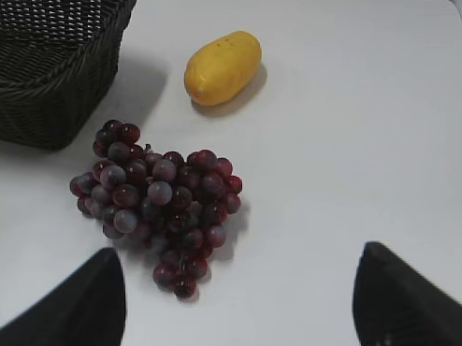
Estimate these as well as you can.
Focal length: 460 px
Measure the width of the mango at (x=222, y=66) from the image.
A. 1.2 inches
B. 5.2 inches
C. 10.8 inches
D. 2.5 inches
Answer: D
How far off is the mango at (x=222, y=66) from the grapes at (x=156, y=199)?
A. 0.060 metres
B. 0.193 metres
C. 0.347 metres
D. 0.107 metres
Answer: B
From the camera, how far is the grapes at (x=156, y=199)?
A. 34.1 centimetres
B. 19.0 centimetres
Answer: A
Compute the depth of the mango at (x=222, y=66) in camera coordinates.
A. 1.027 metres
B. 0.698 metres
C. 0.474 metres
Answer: C
